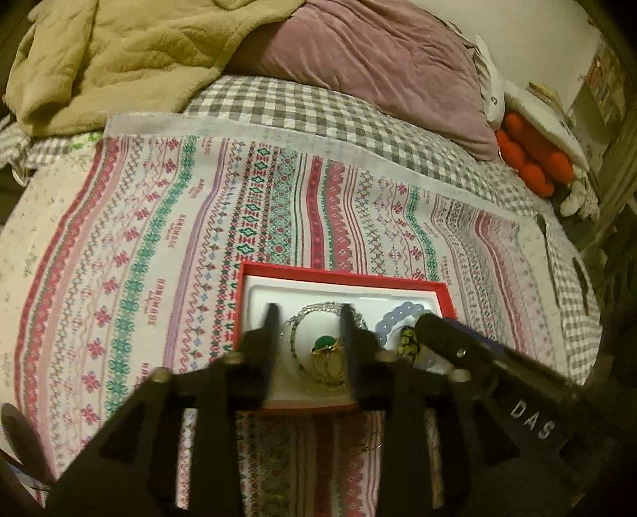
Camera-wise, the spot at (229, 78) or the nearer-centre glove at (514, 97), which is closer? can't see any nearer-centre glove
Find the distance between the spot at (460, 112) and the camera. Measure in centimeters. 50.6 cm
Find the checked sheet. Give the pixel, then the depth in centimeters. (318, 106), 34.6 cm
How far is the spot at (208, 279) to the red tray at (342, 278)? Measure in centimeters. 10.8 cm
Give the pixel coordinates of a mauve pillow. (378, 60)
